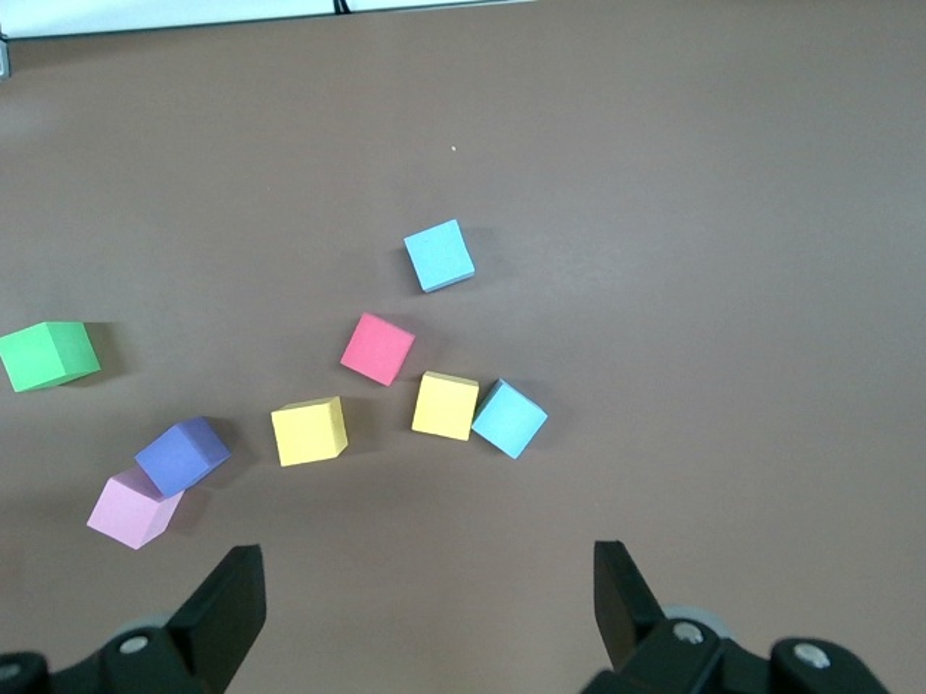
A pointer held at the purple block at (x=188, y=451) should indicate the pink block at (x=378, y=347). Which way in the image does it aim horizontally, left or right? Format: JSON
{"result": "right"}
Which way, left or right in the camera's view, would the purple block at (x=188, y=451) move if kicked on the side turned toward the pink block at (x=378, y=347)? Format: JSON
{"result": "left"}
